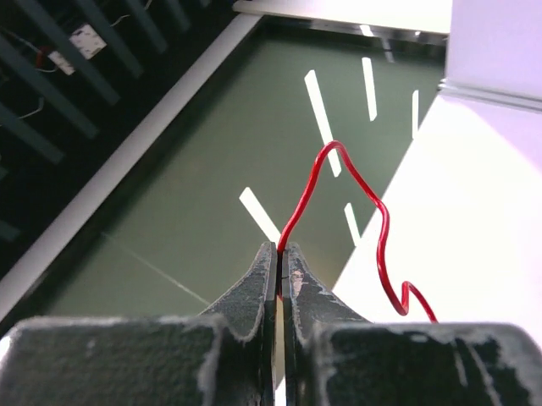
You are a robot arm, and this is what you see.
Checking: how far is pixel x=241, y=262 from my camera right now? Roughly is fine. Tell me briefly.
It's 1.1 m away.
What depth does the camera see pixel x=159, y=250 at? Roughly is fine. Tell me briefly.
About 1.2 m.
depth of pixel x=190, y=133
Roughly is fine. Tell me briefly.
That's 1.5 m.
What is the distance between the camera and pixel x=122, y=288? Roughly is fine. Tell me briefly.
The camera is 1.2 m from pixel x=122, y=288.
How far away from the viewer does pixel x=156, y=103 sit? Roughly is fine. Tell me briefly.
Close to 1.4 m.
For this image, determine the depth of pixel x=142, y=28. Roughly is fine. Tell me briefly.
Depth: 1.3 m.
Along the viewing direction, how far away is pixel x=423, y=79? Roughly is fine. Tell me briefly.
Pixel x=423, y=79 sits about 1.3 m away.
